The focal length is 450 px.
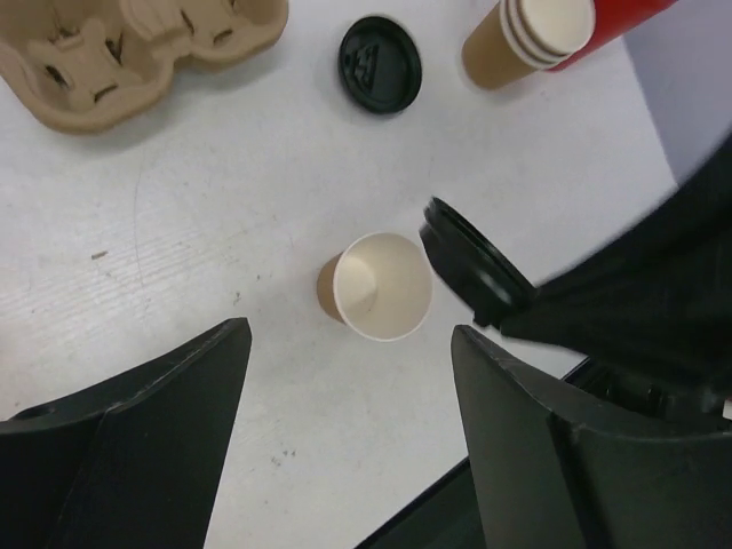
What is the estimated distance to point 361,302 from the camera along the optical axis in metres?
0.444

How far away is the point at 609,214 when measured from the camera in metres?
0.593

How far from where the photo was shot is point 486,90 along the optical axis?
1.709 ft

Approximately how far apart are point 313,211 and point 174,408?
34.9 centimetres

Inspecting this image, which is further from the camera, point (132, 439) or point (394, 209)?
point (394, 209)

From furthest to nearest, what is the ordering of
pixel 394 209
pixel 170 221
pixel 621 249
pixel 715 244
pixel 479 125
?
pixel 479 125 → pixel 394 209 → pixel 170 221 → pixel 621 249 → pixel 715 244

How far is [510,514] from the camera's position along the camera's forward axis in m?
0.090

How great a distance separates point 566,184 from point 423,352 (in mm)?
291

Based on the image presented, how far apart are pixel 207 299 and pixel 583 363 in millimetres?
451

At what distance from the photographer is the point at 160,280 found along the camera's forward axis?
374 mm

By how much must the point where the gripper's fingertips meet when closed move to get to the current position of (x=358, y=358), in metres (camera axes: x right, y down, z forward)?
(0.000, 0.060, 0.292)

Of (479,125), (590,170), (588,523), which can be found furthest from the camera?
(590,170)

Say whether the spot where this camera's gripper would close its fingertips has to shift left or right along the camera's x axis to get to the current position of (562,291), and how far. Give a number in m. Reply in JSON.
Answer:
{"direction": "right", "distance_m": 0.085}

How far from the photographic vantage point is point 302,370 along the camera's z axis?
1.374 ft

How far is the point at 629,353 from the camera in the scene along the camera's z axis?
187 millimetres

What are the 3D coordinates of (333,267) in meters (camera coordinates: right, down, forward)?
(-0.025, -0.010, 0.370)

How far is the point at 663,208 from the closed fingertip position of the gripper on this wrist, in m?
0.117

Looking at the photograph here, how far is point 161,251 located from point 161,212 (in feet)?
0.108

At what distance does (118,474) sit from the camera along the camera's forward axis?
2.90 inches

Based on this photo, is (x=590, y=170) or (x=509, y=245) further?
(x=590, y=170)

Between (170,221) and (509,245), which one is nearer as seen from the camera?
(170,221)

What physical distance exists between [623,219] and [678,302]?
0.526 meters

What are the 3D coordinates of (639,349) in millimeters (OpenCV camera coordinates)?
(114, 29, 184)

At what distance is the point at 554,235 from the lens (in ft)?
1.811

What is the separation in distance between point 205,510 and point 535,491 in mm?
82

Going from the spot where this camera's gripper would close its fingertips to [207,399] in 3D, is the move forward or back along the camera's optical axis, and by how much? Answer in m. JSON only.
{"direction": "back", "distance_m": 0.036}

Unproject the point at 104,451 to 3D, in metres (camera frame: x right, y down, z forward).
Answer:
(-0.041, 0.027, 0.070)
